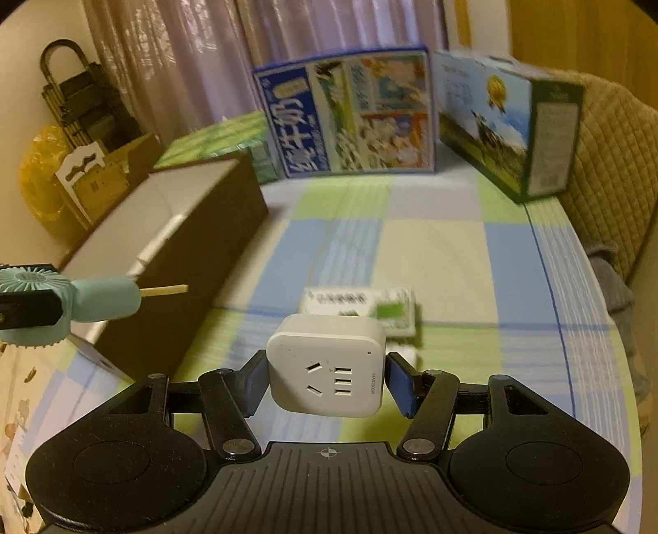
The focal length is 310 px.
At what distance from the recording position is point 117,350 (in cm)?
24.2

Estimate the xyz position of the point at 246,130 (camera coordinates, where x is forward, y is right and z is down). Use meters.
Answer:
(0.560, -0.171, -0.315)

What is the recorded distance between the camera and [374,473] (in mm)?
50

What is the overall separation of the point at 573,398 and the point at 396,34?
4.536 feet

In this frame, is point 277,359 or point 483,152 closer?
point 277,359

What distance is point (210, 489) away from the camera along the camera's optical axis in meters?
0.043

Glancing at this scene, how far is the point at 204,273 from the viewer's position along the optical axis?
36.6 centimetres

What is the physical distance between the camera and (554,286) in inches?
11.72

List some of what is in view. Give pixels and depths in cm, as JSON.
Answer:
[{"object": "white socket cube", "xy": [327, 376], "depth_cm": 12.7}]

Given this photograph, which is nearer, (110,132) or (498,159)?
(498,159)

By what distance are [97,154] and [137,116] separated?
49.9cm

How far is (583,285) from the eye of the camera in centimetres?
28.6

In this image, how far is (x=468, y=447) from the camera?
54mm

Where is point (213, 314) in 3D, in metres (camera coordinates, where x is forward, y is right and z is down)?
(0.376, -0.149, 0.039)

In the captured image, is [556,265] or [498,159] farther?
[498,159]

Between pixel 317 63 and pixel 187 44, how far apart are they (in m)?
1.337

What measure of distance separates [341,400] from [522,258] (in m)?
0.326

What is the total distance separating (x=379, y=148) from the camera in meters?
0.478
